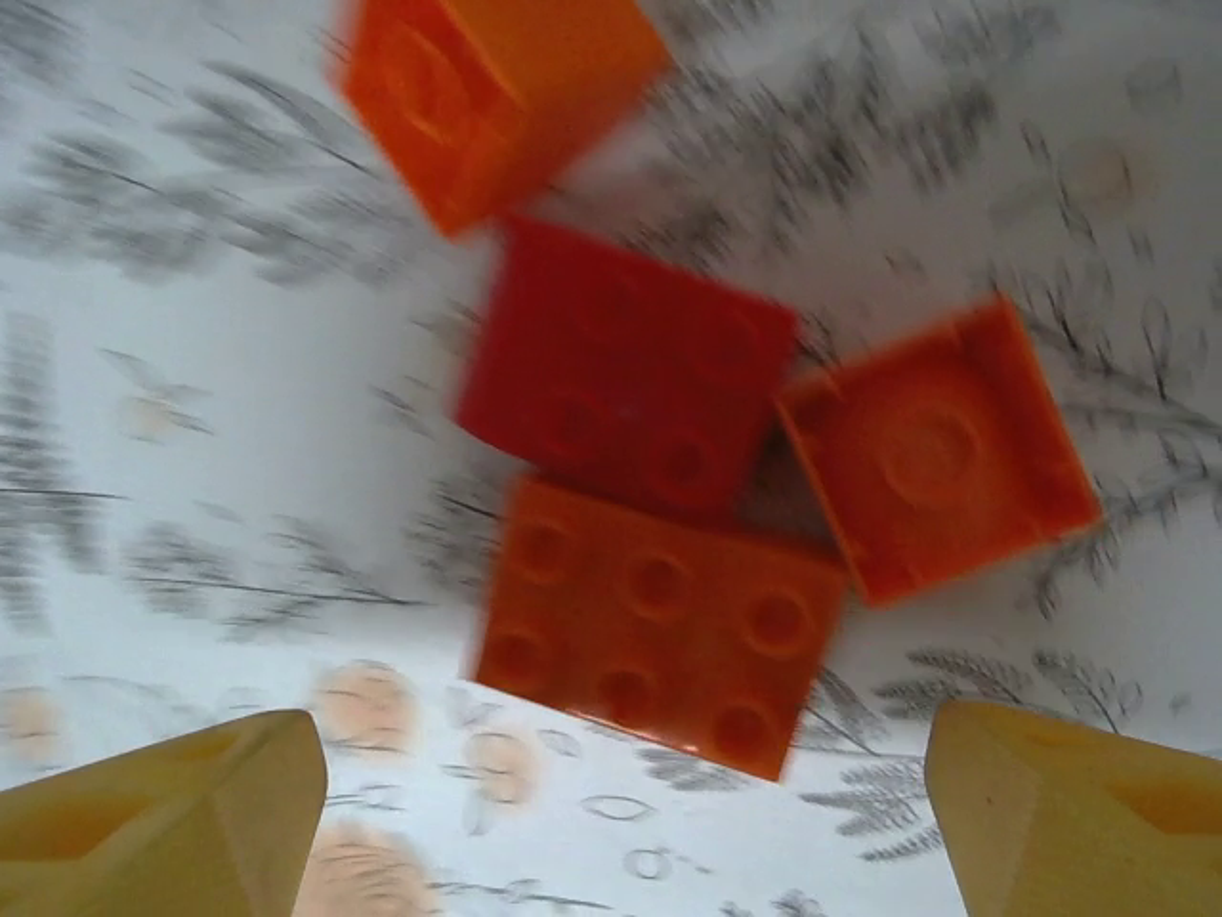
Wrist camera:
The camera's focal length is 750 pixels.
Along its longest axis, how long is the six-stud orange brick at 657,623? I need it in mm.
It's 46 mm long.
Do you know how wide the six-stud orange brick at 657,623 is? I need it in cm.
Around 2.9 cm, I'd say.
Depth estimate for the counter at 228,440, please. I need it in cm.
13.3 cm.
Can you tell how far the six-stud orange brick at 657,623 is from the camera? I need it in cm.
About 10.1 cm.
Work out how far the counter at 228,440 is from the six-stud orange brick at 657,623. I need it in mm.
I get 85 mm.
